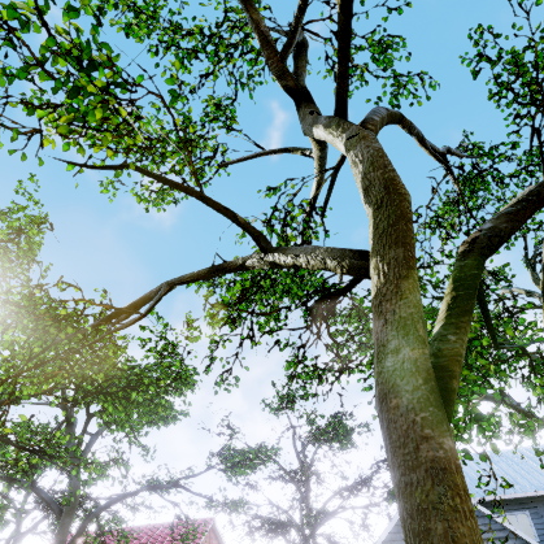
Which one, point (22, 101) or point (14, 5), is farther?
point (22, 101)

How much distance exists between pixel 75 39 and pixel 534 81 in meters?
9.75

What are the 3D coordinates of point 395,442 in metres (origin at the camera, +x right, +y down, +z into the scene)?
(0.81, 1.14, 2.65)

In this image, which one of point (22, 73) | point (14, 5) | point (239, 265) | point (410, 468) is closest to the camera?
point (410, 468)

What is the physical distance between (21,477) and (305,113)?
18779mm

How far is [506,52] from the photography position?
9273mm

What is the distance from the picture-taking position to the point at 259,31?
7.03m

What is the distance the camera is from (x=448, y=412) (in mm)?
2842

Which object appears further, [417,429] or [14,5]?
[14,5]

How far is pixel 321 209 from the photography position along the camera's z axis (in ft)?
25.9

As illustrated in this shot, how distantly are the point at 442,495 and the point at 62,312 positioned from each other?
20.8 ft

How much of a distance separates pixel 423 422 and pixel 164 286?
5.48 metres

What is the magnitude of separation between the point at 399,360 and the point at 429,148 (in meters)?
6.92

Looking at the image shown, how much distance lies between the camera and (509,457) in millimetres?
25071

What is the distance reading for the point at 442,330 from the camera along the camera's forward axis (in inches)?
130

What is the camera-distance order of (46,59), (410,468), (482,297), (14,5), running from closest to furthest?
(410,468) → (14,5) → (46,59) → (482,297)

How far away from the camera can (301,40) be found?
24.8 ft

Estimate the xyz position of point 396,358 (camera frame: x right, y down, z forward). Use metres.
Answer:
(0.89, 0.64, 2.95)

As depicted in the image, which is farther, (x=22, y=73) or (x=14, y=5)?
(x=22, y=73)

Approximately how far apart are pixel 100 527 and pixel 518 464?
23231 mm

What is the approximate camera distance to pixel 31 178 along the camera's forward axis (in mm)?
15456

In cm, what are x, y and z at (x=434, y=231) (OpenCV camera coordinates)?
(367, -83, 974)

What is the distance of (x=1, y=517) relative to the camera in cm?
815
